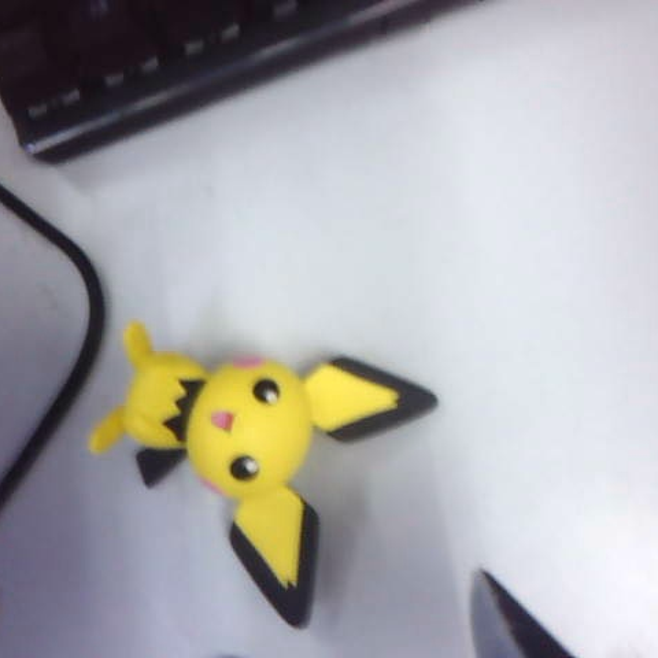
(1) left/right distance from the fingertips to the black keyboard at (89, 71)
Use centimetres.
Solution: The horizontal offset in the image from the tool tip to the black keyboard is 4.4 cm to the left.
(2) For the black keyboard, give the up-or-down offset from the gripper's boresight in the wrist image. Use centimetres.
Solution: The vertical component of the black keyboard's offset from the gripper axis, in the wrist image, is 5.9 cm up.
